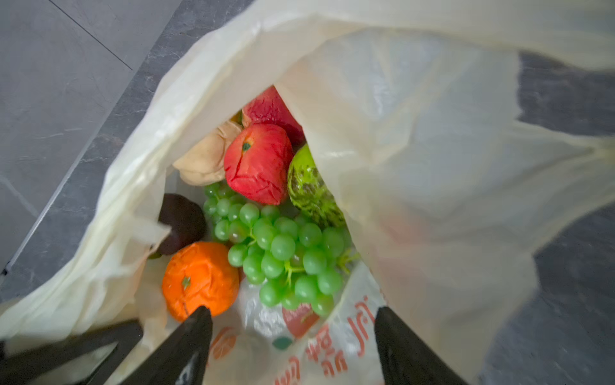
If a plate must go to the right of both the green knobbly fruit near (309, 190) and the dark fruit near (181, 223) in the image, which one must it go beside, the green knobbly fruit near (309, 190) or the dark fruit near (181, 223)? the green knobbly fruit
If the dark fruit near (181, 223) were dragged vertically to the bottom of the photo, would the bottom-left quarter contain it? yes
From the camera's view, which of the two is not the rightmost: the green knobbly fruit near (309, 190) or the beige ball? the beige ball
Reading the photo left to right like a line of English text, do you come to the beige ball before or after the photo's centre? before
